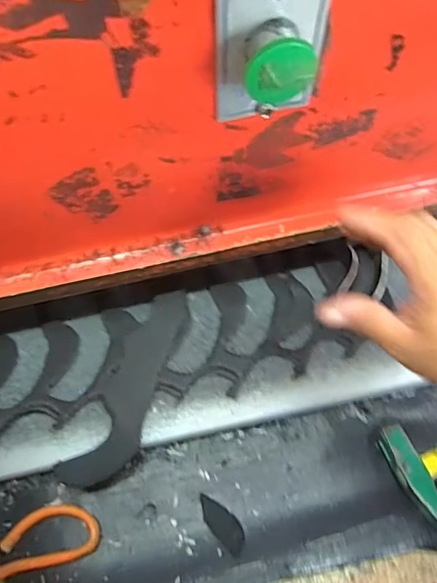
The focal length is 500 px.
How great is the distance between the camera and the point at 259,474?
47.2 centimetres

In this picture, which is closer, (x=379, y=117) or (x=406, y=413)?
(x=379, y=117)

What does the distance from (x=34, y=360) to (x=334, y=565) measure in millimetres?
343

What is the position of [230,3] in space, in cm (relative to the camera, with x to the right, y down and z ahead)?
(0.6, -13.9, 26.0)

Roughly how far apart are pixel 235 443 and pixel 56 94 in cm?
34.1

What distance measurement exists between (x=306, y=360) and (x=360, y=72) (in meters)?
0.257

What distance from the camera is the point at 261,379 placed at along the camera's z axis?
0.475m

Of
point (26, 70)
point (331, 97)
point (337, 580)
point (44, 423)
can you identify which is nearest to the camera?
point (26, 70)

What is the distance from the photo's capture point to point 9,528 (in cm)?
45.0

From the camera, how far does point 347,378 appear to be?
477mm

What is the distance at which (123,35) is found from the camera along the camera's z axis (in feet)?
0.866

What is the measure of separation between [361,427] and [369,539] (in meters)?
0.106

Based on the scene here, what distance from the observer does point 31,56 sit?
26.2 centimetres

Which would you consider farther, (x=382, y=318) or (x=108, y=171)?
(x=108, y=171)

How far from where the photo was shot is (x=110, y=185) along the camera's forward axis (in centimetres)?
36.3

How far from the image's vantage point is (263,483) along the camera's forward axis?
18.42 inches

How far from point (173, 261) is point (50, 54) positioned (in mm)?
197

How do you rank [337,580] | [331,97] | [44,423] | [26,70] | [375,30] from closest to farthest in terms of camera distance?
[26,70] < [375,30] < [331,97] < [337,580] < [44,423]

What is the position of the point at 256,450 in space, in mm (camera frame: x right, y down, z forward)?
(38, 159, 481)

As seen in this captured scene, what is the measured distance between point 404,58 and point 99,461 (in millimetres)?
395

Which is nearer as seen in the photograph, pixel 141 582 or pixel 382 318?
pixel 382 318

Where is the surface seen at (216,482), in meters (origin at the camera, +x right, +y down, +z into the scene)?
(-0.002, 0.186, 0.468)

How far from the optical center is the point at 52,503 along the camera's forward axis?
463 millimetres
